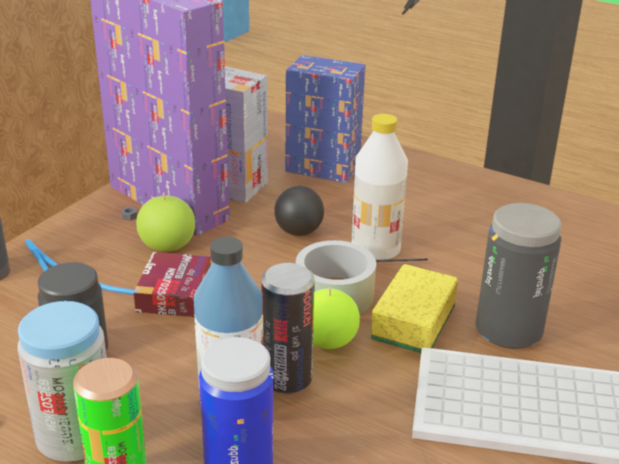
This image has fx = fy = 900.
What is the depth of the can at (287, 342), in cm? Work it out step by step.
Actual size: about 13.9 cm
Opposite edges: (287, 263), (287, 394)
Size in the image = 394 - 263 = 131 px
Depth = focal length * actual size / size in the image = 900 * 13.9 / 131 = 95.5 cm
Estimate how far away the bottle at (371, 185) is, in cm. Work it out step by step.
Actual size: about 6.2 cm
Opposite edges: (354, 184), (404, 188)
Size in the image = sqrt((404 - 354)^2 + (188 - 184)^2) = 50 px
Depth = focal length * actual size / size in the image = 900 * 6.2 / 50 = 111.6 cm
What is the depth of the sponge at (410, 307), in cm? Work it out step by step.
Actual size: about 8.1 cm
Opposite edges: (380, 298), (447, 318)
Size in the image = sqrt((447 - 380)^2 + (318 - 298)^2) = 70 px
Depth = focal length * actual size / size in the image = 900 * 8.1 / 70 = 104.1 cm
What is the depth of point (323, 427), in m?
0.90
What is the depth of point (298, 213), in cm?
116.6
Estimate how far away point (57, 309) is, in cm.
82.6
